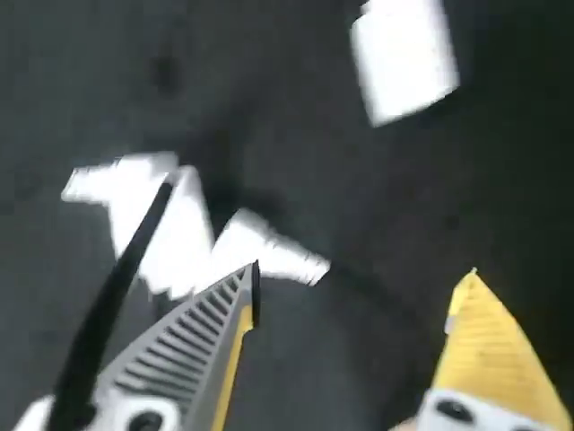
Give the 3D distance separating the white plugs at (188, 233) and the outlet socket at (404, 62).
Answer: 14.0 cm.
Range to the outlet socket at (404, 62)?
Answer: 19.2 cm.
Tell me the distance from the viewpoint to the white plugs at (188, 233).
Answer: 22.6 cm.
